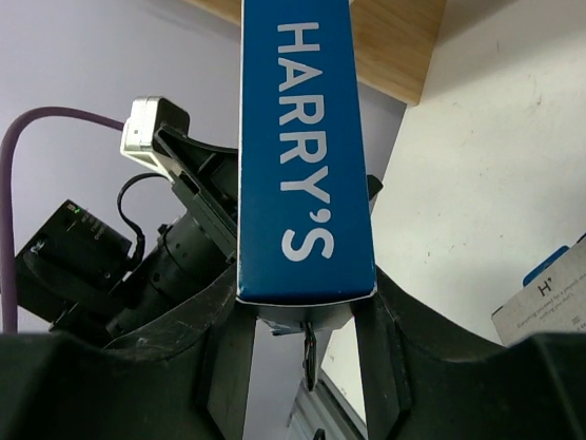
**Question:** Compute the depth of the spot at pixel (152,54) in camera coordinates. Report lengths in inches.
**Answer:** 23.9 inches

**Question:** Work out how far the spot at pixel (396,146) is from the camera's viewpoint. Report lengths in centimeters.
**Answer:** 68.2 centimeters

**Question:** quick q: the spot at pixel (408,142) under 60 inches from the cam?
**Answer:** yes

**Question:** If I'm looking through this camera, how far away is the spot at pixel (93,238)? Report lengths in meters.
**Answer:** 0.276 meters

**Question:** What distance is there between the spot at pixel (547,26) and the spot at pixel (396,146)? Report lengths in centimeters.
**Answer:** 28.4 centimeters

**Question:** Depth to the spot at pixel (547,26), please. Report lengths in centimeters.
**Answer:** 43.4 centimeters

